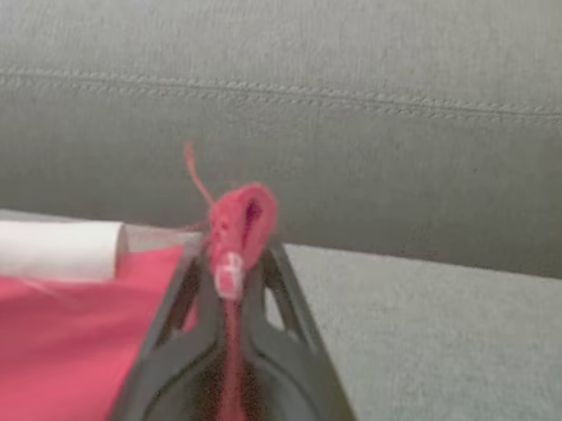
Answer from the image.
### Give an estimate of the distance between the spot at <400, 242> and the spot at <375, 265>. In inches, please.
6

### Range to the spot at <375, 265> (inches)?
11

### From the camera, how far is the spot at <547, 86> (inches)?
16

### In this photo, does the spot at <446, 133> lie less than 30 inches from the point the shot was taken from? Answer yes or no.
yes

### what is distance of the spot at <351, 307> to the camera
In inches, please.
10

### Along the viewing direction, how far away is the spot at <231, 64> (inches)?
16

